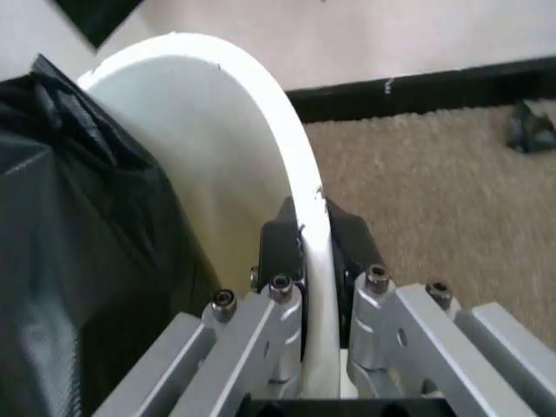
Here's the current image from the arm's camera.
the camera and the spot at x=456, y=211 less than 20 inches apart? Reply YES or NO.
YES

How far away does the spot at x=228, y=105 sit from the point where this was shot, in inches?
6.0 inches

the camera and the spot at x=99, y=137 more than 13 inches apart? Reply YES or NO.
NO

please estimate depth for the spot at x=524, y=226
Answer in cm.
30.0 centimetres

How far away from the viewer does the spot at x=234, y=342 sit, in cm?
6.8 centimetres

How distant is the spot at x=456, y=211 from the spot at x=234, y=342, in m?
0.338 metres

